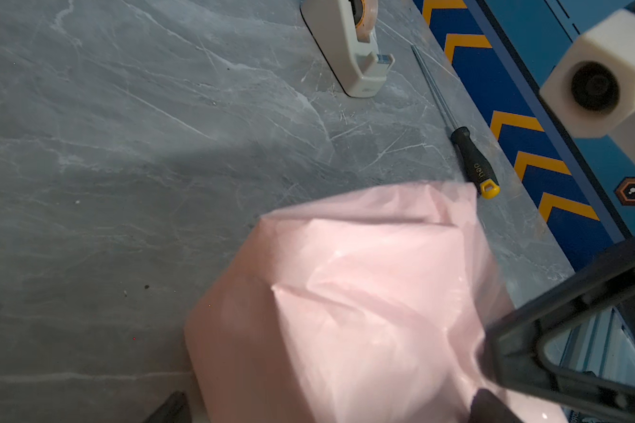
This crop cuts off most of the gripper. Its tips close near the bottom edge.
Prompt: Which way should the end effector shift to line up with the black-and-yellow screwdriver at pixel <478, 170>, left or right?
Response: From what I can see, right.

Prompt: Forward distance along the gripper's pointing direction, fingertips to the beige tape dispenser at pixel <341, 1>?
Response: The beige tape dispenser at pixel <341, 1> is 32.2 cm ahead.

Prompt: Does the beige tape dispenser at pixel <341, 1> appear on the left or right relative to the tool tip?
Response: Should be right.

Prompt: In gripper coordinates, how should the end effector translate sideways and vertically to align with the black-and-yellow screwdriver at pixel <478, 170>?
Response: The in-plane displacement from the gripper axis to the black-and-yellow screwdriver at pixel <478, 170> amounts to 19.5 cm to the right and 3.9 cm down.

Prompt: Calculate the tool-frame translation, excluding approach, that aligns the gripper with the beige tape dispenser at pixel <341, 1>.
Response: To line the gripper up with the beige tape dispenser at pixel <341, 1> in its own frame, it should move 1.5 cm to the right and 13.1 cm up.

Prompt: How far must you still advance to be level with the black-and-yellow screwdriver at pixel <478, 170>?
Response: 33.8 cm from the fingertips.

